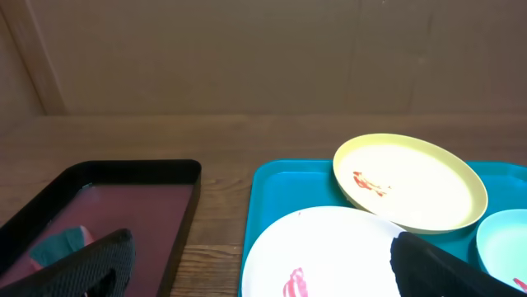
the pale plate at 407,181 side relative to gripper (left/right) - right
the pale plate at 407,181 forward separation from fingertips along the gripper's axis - 245 millimetres
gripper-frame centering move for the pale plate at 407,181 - right: 200 millimetres; down: 133 millimetres
